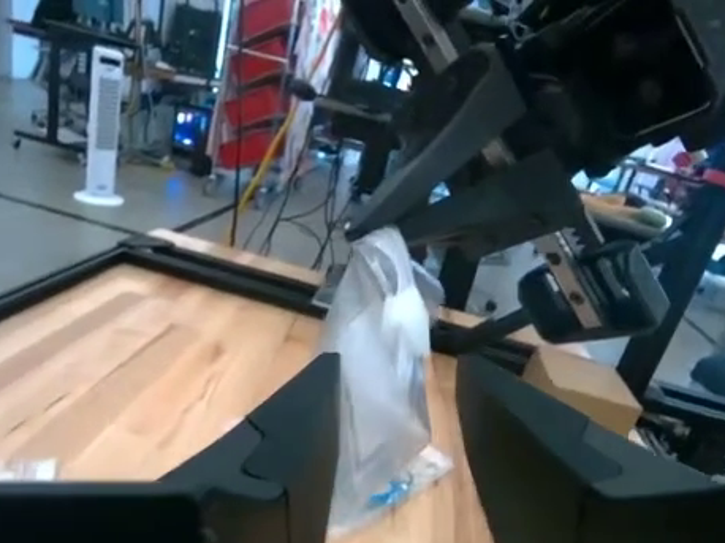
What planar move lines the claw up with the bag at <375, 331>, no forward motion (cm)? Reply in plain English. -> Move the gripper 0.5 centimeters left and 0.3 centimeters up.
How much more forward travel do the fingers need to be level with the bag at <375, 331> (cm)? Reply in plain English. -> Around 1.7 centimeters to go.
